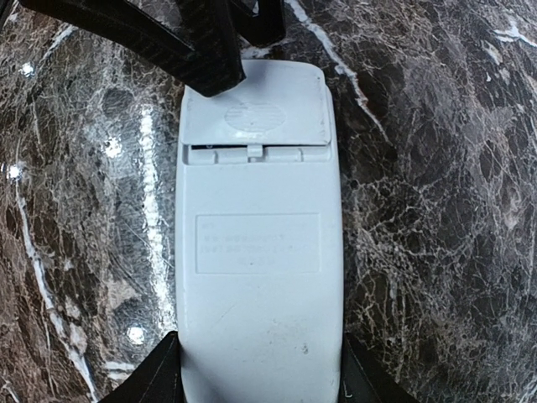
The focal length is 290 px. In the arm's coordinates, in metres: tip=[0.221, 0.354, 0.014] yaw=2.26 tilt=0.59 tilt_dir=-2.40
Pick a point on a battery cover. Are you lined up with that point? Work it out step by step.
Battery cover: at (257, 113)
Where the gripper would land: (261, 348)
Error right in the picture ≈ -0.001 m
Error up in the picture ≈ 0.080 m
Picture right, in the arm's axes = (cos(yaw), sin(yaw)) = (cos(2.26), sin(2.26)) = (-0.636, 0.772)
Picture up, in the arm's axes = (-sin(yaw), cos(yaw)) = (-0.772, -0.636)
Move = error right × picture right + error up × picture up = -0.001 × (-0.636, 0.772) + 0.080 × (-0.772, -0.636) = (-0.061, -0.052) m
New position = tip + move = (0.221, 0.354) + (-0.061, -0.052) = (0.160, 0.302) m
Distance to move = √((-0.061)² + (-0.052)²) = 0.080 m
Lined up (within 0.02 m)? 0.080 ≥ 0.02, so no
